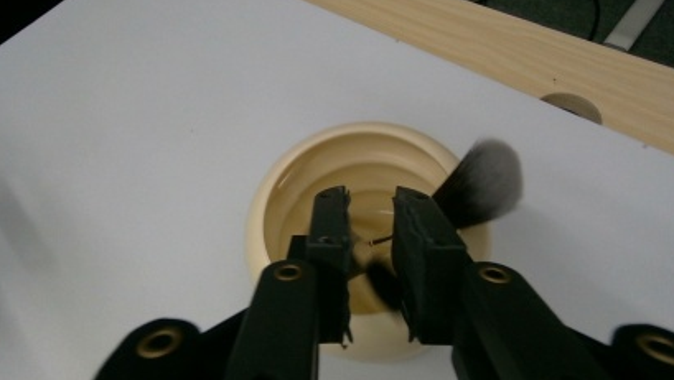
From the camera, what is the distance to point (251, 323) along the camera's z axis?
57 millimetres

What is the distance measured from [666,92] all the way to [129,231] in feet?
1.405

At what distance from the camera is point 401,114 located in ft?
0.909

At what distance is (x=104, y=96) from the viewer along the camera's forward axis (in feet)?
1.152

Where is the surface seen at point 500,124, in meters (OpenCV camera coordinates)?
(0.119, -0.048, 0.261)

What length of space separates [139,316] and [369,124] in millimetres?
207

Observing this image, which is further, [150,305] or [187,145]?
[187,145]

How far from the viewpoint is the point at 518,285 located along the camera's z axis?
0.216 ft

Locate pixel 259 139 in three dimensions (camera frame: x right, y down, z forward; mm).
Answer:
(-63, -42, 292)

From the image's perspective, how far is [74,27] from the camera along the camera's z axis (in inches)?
16.29

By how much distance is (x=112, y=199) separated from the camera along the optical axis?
292 mm

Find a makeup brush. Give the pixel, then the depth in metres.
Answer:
(480, 185), 0.112 metres

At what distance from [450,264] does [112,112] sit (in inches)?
14.48

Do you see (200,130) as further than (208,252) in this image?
Yes

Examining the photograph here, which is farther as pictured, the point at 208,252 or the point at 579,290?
the point at 208,252

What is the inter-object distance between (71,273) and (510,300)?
31.2 cm

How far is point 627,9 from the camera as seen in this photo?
120.8 cm

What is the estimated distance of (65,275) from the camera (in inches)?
10.54
